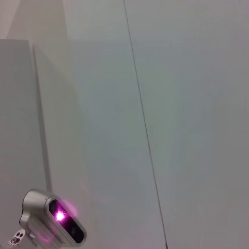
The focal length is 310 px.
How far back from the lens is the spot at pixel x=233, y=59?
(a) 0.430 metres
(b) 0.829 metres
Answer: a
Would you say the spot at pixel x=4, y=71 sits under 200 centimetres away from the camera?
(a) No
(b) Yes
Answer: b
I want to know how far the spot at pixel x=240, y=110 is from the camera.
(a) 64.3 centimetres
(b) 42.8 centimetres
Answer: b
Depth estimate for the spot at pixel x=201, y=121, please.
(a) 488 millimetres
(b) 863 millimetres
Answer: a
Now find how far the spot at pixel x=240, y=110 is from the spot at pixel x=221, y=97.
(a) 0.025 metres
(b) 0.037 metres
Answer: b
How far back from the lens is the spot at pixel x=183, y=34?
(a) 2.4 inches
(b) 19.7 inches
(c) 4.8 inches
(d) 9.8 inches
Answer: b
